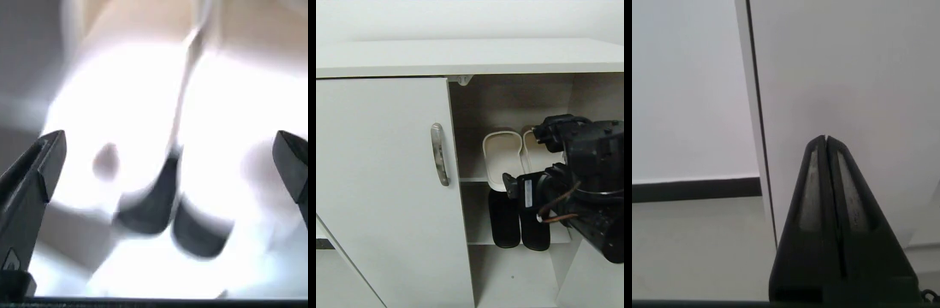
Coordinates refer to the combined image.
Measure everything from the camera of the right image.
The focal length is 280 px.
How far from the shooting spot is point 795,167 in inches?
12.53

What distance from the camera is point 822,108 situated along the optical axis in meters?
0.27

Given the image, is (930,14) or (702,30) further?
(702,30)

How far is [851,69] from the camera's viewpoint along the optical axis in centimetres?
24.6

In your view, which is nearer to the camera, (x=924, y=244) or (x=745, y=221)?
(x=924, y=244)

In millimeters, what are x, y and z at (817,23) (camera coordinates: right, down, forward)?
(25, -102, 220)

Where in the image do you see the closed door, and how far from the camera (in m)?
(873,86), 0.259 m

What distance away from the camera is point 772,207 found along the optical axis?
1.204ft

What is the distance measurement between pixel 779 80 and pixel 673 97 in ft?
1.21

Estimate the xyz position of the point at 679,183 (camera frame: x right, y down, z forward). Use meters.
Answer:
(-0.253, 0.071, 0.689)

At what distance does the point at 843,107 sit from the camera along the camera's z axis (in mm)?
272

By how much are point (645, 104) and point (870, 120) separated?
0.45m

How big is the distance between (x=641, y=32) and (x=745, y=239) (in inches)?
17.71

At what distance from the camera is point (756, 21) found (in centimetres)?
21.6

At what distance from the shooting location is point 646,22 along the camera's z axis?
18.27 inches

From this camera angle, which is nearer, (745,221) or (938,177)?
(938,177)

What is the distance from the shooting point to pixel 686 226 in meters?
0.68

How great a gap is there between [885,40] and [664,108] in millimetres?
463
